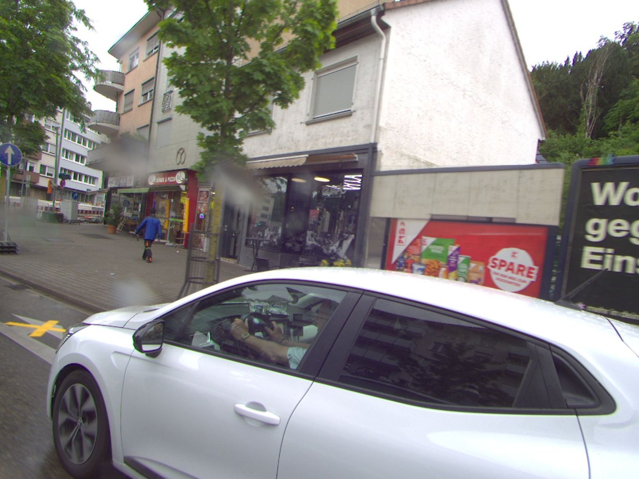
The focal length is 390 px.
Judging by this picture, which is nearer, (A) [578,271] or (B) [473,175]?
(A) [578,271]

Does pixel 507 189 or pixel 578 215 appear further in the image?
pixel 507 189

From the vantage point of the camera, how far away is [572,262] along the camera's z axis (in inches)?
244

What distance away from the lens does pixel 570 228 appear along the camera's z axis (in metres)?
6.23

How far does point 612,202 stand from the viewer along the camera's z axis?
5.87 m

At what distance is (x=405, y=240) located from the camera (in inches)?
354

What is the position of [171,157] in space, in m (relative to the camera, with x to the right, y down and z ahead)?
(-7.47, -3.99, 20.19)

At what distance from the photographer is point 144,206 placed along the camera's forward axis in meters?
23.0

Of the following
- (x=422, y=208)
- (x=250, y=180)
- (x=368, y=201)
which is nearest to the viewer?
(x=422, y=208)

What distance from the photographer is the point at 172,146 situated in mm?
20178

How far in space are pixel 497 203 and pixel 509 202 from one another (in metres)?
0.21

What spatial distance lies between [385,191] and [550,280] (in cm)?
474

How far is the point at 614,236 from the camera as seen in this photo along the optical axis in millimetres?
5789

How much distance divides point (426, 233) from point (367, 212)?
1.97 meters

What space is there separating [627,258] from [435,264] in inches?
131

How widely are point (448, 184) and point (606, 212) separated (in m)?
2.95

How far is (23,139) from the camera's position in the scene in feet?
39.6

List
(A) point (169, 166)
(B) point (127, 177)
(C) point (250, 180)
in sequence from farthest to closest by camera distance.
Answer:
(B) point (127, 177) → (A) point (169, 166) → (C) point (250, 180)

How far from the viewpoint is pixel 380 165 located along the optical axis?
10.0 metres

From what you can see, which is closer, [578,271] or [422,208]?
[578,271]

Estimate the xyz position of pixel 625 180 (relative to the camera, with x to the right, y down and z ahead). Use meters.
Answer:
(4.57, -0.85, 5.79)

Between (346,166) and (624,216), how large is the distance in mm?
6521

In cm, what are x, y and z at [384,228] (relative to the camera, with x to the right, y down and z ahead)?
(159, -26, 957)
